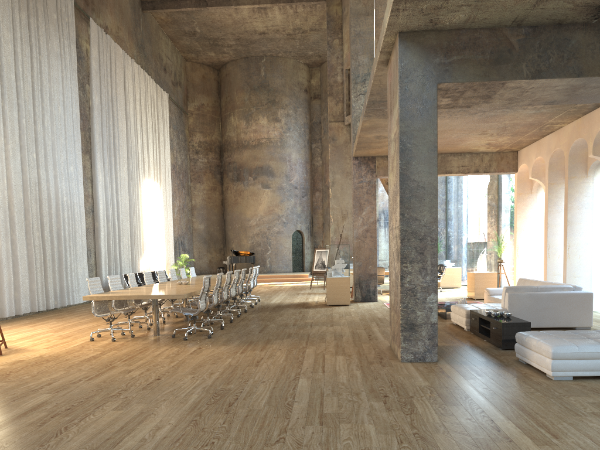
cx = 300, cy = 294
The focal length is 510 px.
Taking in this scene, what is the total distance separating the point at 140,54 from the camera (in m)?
20.4

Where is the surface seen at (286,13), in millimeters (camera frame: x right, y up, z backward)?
(-561, 11980, -21917)

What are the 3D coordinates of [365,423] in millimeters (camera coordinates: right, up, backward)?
(510, -1009, -4020)

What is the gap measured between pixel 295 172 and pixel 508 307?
20.6 meters

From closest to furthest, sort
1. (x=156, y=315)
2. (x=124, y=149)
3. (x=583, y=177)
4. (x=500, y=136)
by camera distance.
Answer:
(x=156, y=315), (x=583, y=177), (x=500, y=136), (x=124, y=149)

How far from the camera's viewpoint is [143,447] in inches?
143

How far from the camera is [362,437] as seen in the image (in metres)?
3.72

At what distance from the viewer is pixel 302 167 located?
2786 cm

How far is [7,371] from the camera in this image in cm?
624

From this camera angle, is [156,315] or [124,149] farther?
[124,149]

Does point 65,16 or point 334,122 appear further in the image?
point 334,122

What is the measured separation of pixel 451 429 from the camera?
12.7ft

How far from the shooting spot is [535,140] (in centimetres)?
1202

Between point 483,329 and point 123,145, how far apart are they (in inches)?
584

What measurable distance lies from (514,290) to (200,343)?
5.16 metres

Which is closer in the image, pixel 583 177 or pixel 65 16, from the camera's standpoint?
pixel 583 177

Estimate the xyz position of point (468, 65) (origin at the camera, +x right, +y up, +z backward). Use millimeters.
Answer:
(1933, 2631, -5908)

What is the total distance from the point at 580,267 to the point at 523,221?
10.2ft

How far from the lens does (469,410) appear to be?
14.1 feet

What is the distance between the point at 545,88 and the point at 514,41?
0.76 metres

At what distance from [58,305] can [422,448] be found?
40.4 feet

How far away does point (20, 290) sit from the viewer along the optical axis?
465 inches

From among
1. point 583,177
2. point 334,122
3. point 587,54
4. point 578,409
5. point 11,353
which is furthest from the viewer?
point 334,122
